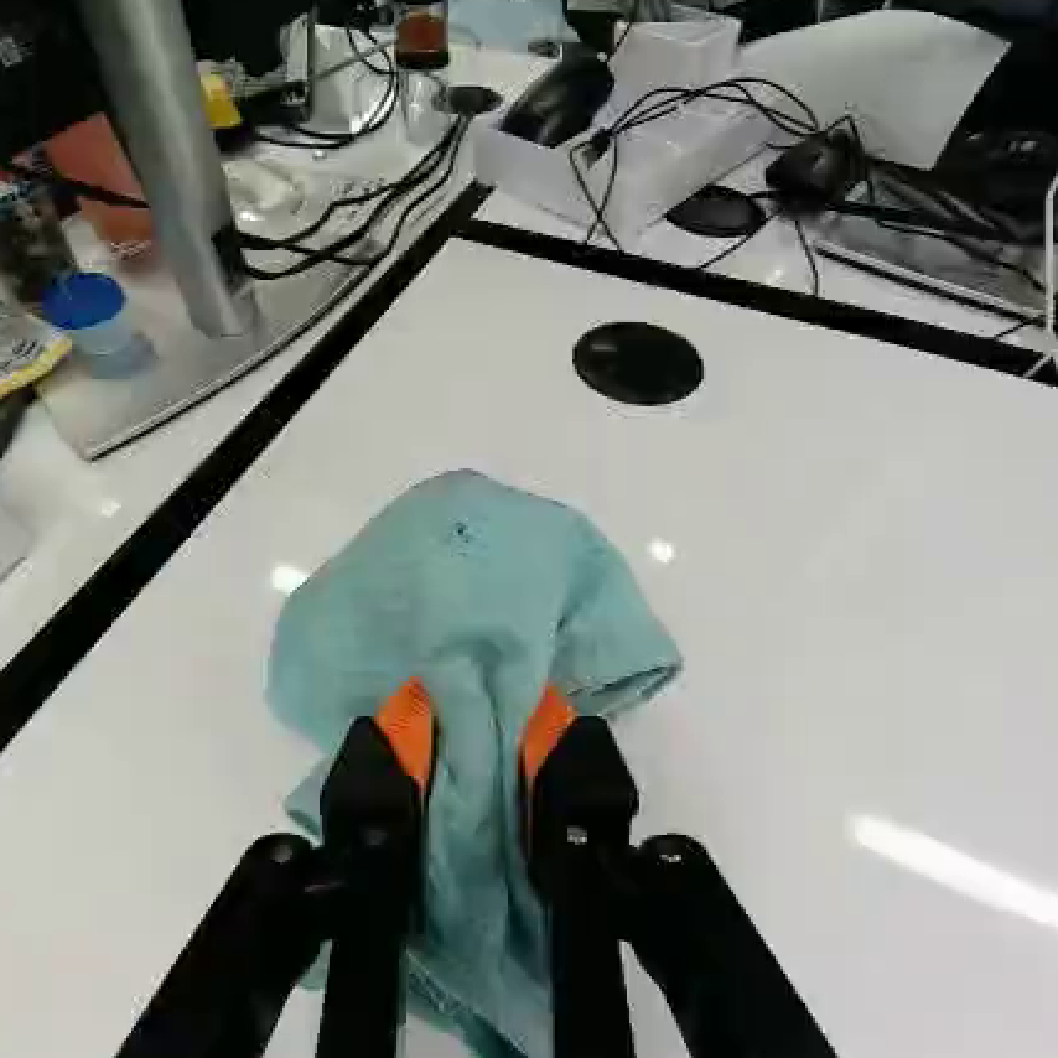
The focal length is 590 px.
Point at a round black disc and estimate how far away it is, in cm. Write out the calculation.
Position in the image: (628, 360)
Opposite edges: (576, 364), (702, 364)
Span in pixels = 702 - 576 = 126 px
Real span ~ 8.6 cm
Depth = focal length * real span / span in pixels = 590 * 8.6 / 126 = 40.3 cm
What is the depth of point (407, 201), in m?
0.567
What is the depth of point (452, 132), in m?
0.636
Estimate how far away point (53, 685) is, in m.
0.317
